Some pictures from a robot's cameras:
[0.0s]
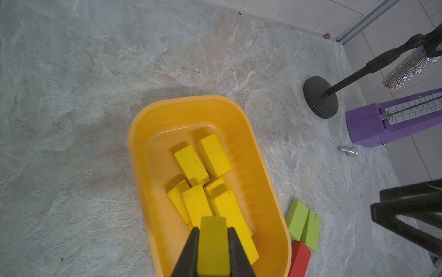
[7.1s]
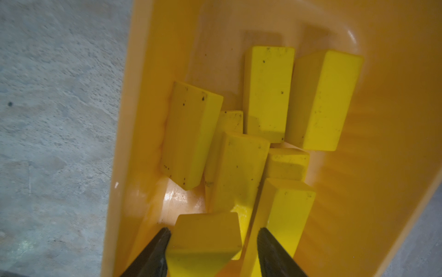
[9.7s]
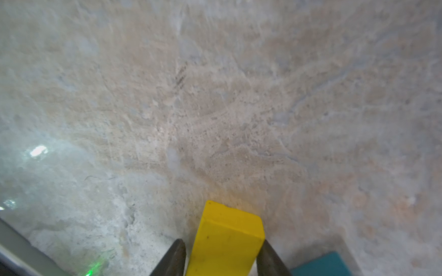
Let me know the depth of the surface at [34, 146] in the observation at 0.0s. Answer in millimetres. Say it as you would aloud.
One hundred eighty-one millimetres
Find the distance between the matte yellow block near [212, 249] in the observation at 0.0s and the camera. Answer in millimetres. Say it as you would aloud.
Sixty-four millimetres
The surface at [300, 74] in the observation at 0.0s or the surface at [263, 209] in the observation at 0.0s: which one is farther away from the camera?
The surface at [300, 74] in the observation at 0.0s
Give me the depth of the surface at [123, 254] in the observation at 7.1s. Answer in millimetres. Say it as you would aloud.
Eighty-one millimetres
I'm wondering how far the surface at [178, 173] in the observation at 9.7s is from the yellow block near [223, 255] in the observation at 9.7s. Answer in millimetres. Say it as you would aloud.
Forty-one millimetres
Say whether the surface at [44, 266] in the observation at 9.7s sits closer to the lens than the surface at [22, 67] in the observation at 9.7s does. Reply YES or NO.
NO
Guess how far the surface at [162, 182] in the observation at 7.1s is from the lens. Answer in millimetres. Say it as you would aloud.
One hundred twenty millimetres
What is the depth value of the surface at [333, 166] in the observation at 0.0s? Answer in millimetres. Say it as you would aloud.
Three hundred fifty-nine millimetres
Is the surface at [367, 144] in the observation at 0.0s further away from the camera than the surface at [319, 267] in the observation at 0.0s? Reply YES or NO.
YES
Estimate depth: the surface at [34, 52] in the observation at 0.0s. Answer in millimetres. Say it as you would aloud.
Two hundred six millimetres
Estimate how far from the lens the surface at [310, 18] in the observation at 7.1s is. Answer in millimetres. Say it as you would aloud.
One hundred seven millimetres
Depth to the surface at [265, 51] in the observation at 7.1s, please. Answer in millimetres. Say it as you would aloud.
Ninety-eight millimetres
